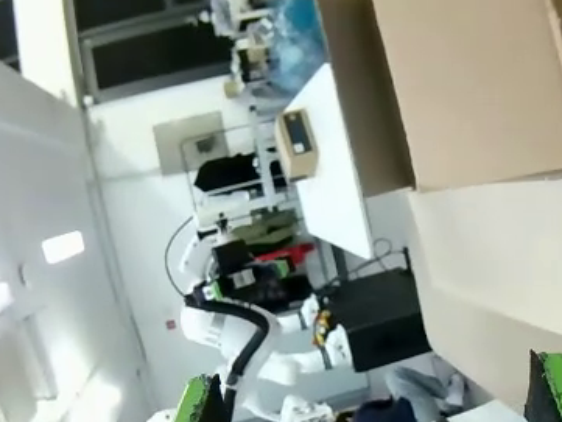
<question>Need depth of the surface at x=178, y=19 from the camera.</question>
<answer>about 5.41 metres</answer>
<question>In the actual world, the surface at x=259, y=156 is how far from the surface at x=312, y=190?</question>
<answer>about 3.27 metres</answer>
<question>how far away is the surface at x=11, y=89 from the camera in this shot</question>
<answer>about 3.52 metres</answer>
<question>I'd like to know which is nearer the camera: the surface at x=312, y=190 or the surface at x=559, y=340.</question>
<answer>the surface at x=559, y=340</answer>
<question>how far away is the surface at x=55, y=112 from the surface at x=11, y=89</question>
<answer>about 0.90 metres</answer>
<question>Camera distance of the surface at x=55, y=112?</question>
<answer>about 4.42 metres</answer>
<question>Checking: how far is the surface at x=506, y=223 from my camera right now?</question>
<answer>about 0.44 metres</answer>
